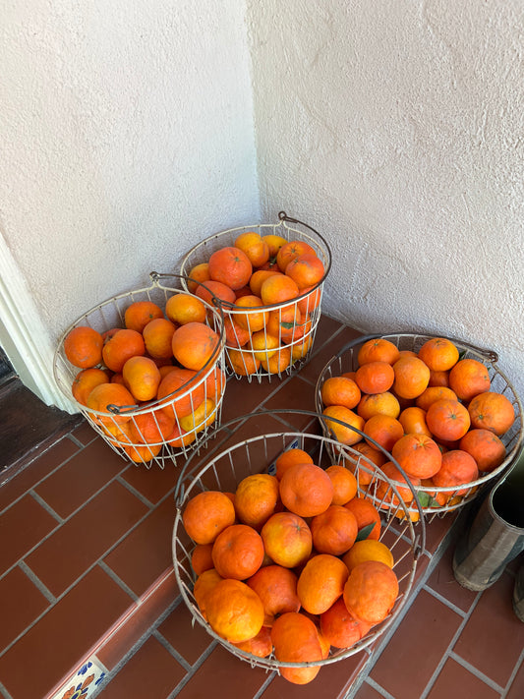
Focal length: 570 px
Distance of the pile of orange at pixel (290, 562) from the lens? 65.1 centimeters
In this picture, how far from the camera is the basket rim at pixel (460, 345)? 90.6 centimeters
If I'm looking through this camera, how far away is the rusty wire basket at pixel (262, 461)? 87.1 centimeters
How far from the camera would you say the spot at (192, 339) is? 77.4 centimeters
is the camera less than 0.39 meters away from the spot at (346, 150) no
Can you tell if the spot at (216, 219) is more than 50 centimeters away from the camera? yes
